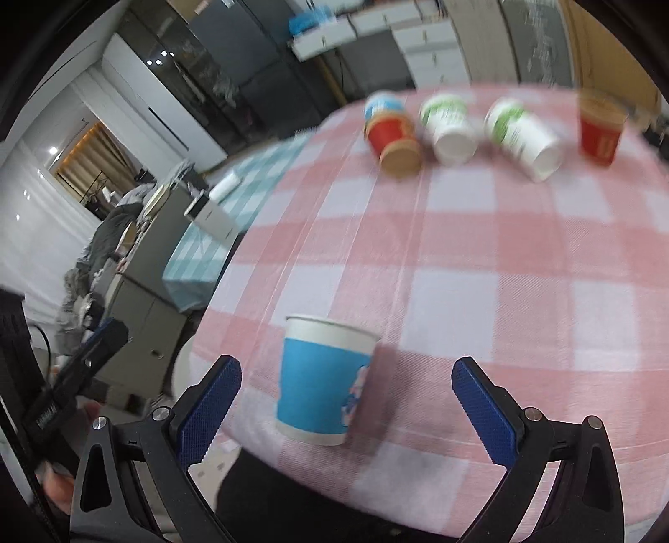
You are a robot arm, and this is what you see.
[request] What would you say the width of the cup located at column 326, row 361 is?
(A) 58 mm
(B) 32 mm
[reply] A
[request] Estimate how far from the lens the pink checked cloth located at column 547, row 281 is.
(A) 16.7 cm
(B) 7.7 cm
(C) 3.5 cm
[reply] A
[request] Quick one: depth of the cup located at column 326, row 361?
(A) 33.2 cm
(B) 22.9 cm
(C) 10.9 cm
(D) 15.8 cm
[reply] D
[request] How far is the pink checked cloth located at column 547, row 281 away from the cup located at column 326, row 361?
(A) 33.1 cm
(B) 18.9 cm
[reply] B
